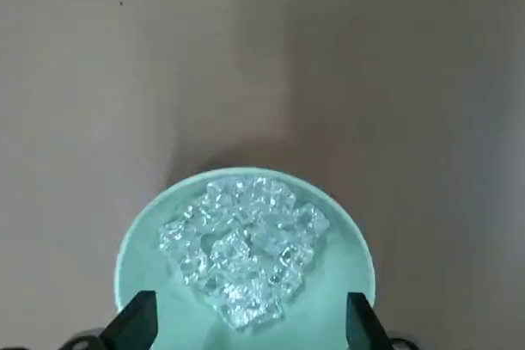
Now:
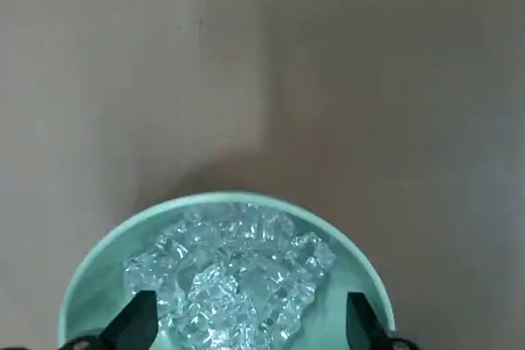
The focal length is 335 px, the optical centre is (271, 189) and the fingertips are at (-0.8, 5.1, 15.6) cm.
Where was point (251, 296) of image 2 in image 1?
[260, 258]
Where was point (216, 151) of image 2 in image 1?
[239, 135]
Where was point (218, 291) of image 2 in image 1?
[234, 253]
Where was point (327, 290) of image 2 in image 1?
[324, 254]
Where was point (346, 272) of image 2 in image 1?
[339, 238]
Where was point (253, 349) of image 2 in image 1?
[263, 302]
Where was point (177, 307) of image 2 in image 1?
[200, 267]
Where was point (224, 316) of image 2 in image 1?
[239, 274]
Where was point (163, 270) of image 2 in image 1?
[189, 235]
